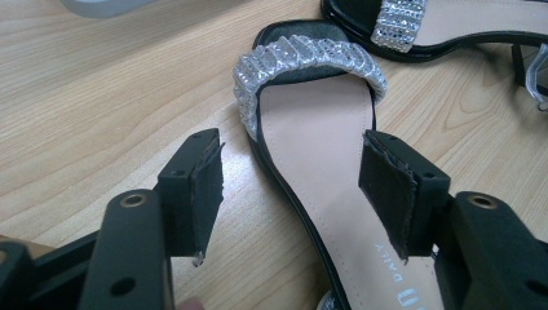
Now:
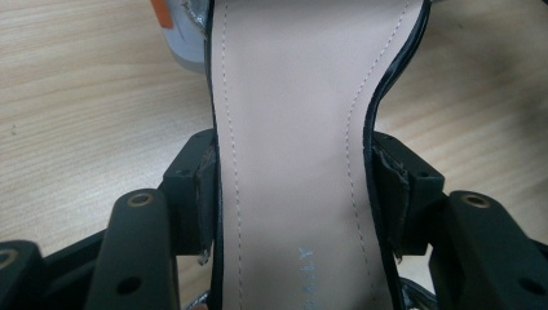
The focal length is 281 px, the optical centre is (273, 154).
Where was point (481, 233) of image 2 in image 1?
on the gripper
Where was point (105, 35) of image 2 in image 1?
out of view
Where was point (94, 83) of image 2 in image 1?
out of view
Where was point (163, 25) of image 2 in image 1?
out of view
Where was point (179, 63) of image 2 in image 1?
[75, 13]
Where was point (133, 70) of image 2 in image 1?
[25, 24]
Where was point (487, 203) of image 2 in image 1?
on the gripper
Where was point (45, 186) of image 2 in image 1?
out of view
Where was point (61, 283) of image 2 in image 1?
on the gripper
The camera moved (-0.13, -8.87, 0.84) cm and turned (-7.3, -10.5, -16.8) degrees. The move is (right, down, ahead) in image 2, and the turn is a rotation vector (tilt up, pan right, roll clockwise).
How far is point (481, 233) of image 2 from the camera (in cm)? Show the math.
In image 1: it moves with the camera, so can't triangulate
Depth by eye ≈ 6.0 cm
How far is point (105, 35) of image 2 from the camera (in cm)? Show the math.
In image 1: out of view, so can't triangulate
Depth by eye ≈ 17.8 cm
